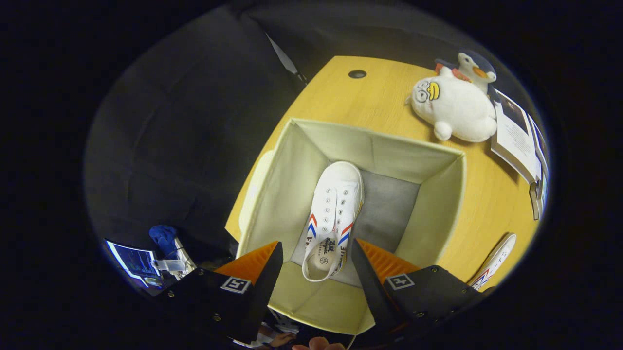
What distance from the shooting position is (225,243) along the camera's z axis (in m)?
0.829

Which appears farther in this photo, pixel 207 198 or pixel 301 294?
pixel 207 198

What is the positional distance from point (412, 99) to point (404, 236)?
1.022ft

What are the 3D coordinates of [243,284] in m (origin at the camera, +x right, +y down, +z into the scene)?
(-0.041, 0.067, 0.064)

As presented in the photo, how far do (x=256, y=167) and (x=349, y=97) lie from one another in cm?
32.8

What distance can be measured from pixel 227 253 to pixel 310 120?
1052 mm

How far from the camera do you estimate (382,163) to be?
0.207 m

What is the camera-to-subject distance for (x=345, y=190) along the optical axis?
0.240m

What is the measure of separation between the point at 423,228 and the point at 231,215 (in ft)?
1.526

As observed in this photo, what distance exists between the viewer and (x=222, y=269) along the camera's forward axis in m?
0.083

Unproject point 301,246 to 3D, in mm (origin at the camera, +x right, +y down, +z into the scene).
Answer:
(-30, 153, 301)

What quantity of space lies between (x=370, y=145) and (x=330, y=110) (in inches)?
10.40

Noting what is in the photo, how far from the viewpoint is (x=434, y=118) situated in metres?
0.212

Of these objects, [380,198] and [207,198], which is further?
[207,198]

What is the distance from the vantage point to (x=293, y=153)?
18.8 centimetres

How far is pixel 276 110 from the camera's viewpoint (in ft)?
2.557

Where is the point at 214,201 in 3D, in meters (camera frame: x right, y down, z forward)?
(-0.524, 0.124, 0.707)

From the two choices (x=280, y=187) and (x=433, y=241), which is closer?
(x=433, y=241)

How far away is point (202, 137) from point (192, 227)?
541 millimetres

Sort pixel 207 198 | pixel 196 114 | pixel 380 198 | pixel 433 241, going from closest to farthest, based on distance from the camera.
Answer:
pixel 433 241, pixel 380 198, pixel 196 114, pixel 207 198

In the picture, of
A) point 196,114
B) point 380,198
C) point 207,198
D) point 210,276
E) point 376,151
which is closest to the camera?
point 210,276

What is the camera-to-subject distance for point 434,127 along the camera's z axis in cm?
21.3

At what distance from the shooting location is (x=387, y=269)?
8.6 cm
